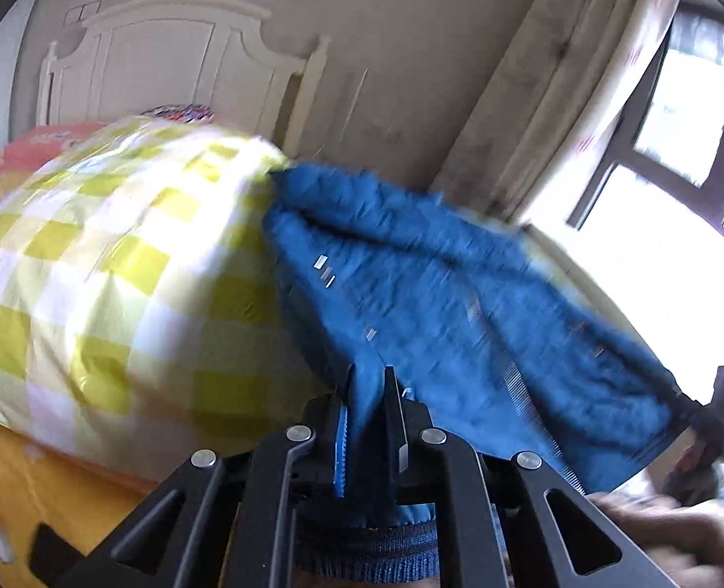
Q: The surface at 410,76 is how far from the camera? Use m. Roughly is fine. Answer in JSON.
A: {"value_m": 1.06}
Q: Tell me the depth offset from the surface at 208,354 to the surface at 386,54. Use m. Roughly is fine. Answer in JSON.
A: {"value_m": 0.77}
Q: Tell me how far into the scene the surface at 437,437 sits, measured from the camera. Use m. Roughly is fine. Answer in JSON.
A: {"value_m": 0.08}
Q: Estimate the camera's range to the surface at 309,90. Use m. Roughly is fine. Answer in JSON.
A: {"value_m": 1.01}
